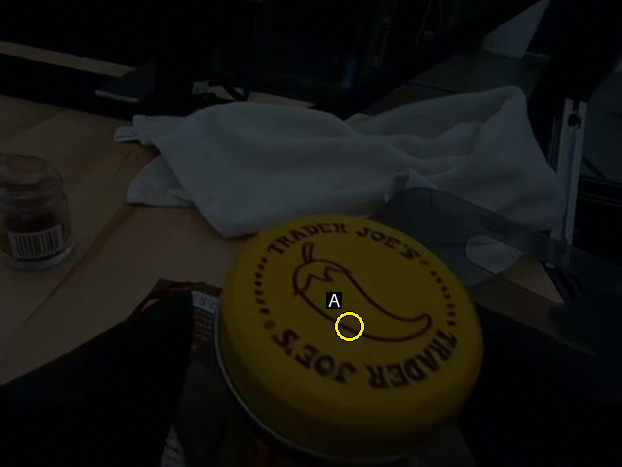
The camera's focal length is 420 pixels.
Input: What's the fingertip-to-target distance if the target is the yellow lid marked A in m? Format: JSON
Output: {"answer_m": 0.04}
